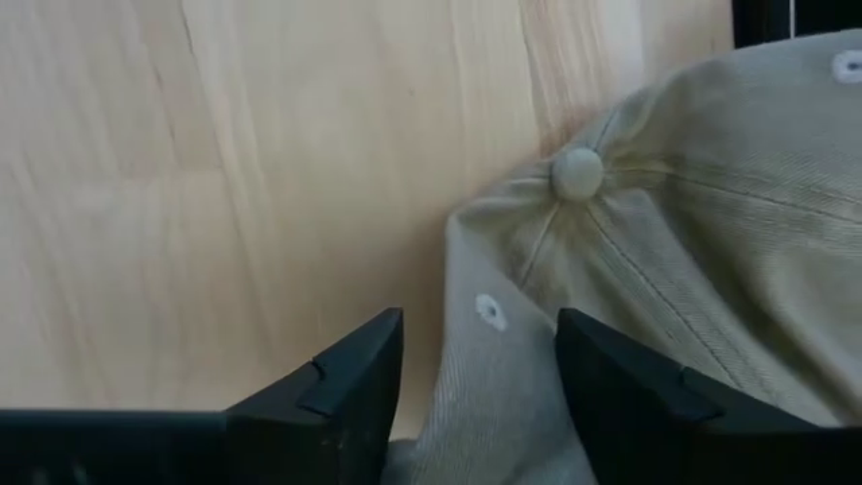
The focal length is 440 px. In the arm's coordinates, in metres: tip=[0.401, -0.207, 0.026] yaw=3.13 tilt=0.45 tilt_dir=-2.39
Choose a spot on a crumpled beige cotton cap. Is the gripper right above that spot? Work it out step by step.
Crumpled beige cotton cap: pixel (674, 256)
Where the gripper would land: (475, 323)
Gap right in the image ≈ 0.059 m
Gap up in the image ≈ 0.016 m
Image right, in the arm's axes = (cos(yaw), sin(yaw)) = (cos(3.13), sin(3.13)) = (-1.000, 0.012)
Image up, in the arm's axes = (-sin(yaw), cos(yaw)) = (-0.012, -1.000)
Move = gap right × image right + gap up × image up = 0.059 × (-1.000, 0.012) + 0.016 × (-0.012, -1.000) = (-0.059, -0.015) m
Target = tip + move = (0.401, -0.207) + (-0.059, -0.015) = (0.342, -0.222) m
Length of the move = √((-0.059)² + (-0.015)²) = 0.061 m
Lined up (within 0.02 m)? 0.061 ≥ 0.02, so no
